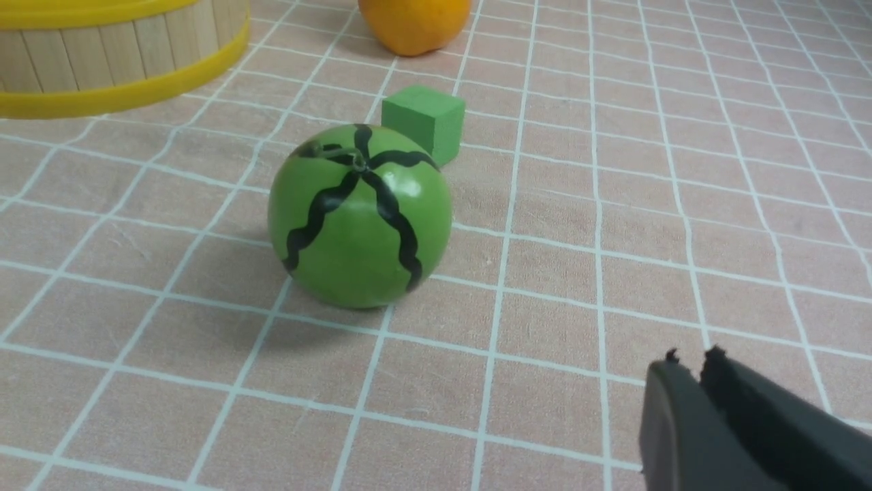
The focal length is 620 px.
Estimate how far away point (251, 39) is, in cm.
45.1
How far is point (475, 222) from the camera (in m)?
0.329
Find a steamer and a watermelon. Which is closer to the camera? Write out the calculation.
Steamer: at (103, 62), depth ~ 34.9 cm
Watermelon: at (360, 215), depth ~ 22.5 cm
Comparison: 22.5 < 34.9
Answer: watermelon
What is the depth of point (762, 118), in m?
0.448
